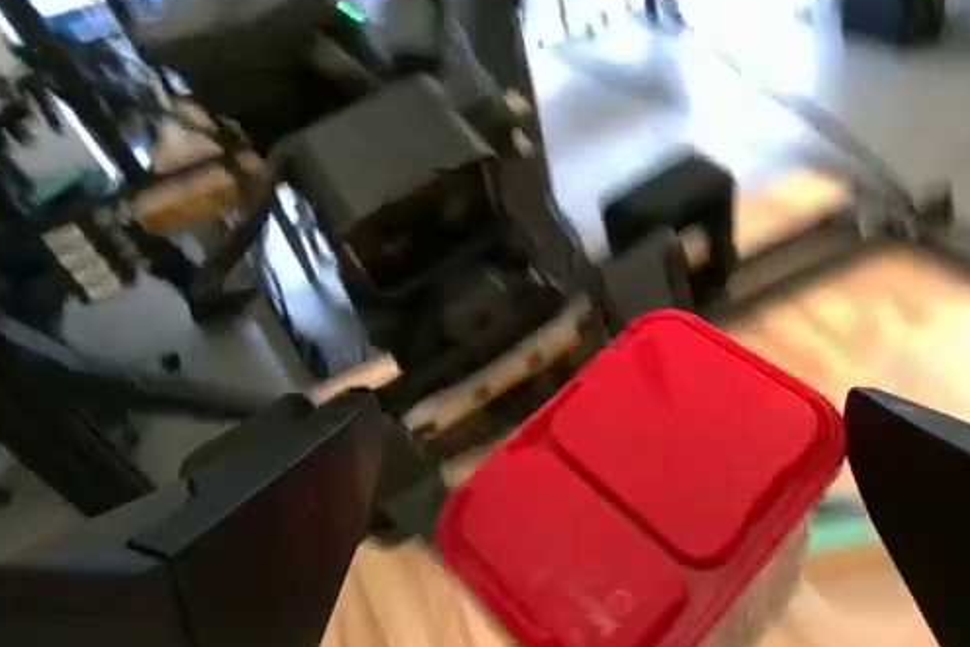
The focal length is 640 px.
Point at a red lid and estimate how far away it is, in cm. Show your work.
Pixel: (622, 515)
Edge pixels: (514, 634), (772, 366)
Span in pixels = sqrt((772 - 514)**2 + (634 - 366)**2) = 372 px
True span ~ 6.6 cm
Depth = focal length * true span / span in pixels = 640 * 6.6 / 372 = 11.4 cm
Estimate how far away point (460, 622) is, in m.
0.450
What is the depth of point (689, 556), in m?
0.106
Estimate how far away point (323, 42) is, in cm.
18.6
